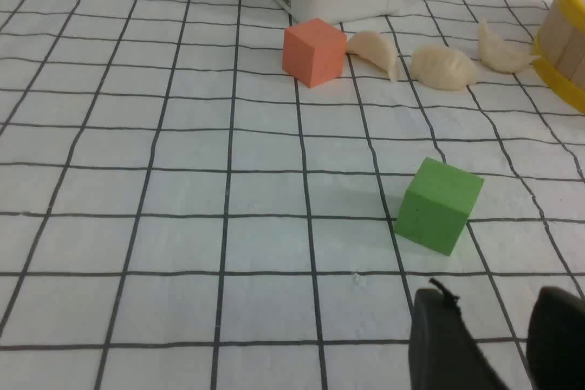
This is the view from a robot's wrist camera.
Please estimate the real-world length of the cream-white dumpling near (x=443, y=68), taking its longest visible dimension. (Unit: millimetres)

55 mm.

